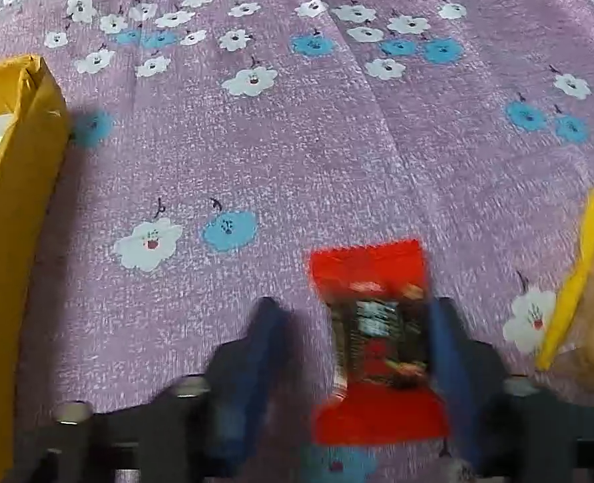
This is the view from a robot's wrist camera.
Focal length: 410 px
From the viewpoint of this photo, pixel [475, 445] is 6.7 centimetres away.
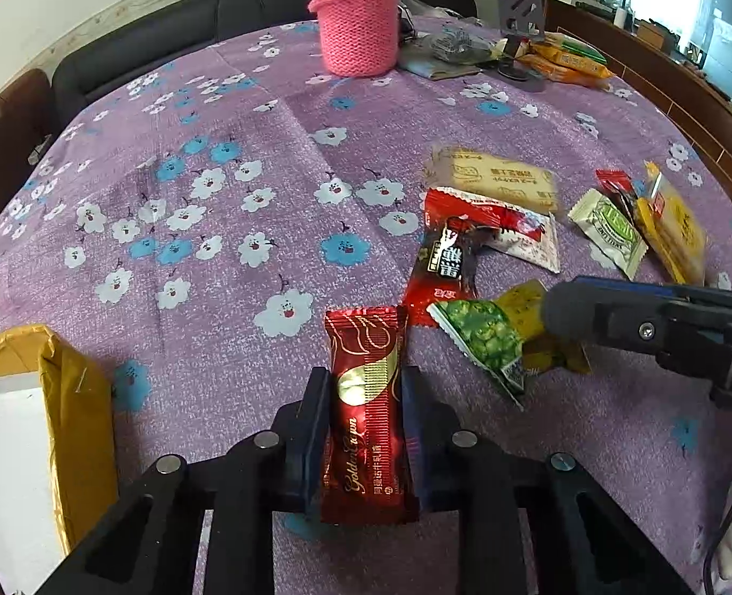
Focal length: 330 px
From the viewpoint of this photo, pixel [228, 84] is 28.6 centimetres away.
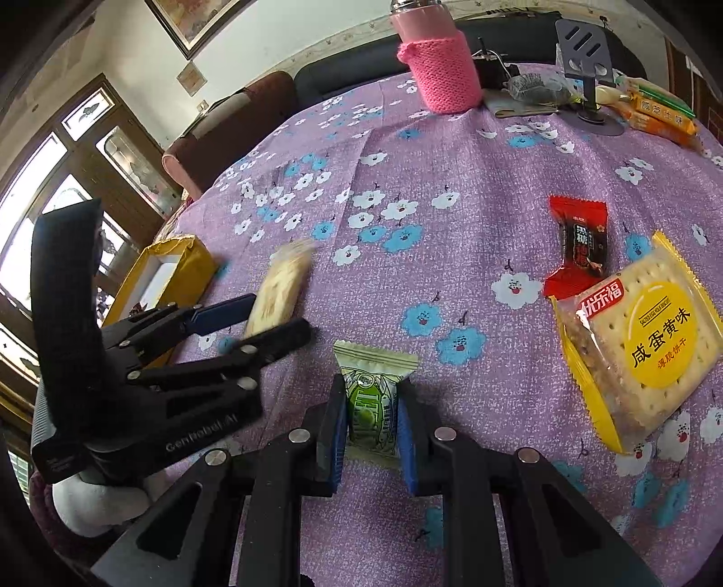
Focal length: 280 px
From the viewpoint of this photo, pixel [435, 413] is 8.8 centimetres away.
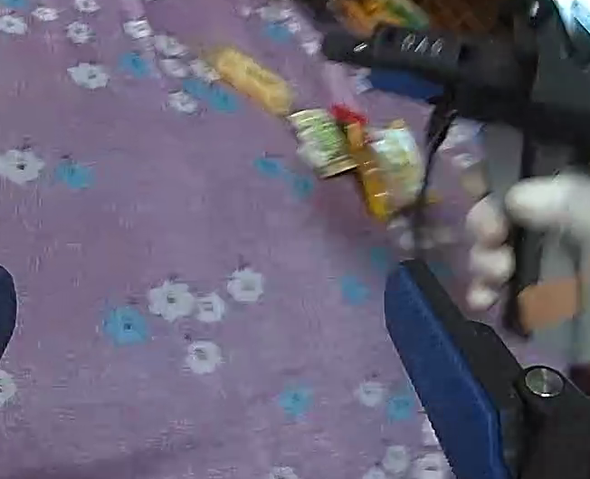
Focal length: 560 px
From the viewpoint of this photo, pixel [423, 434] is 33.0 centimetres away.
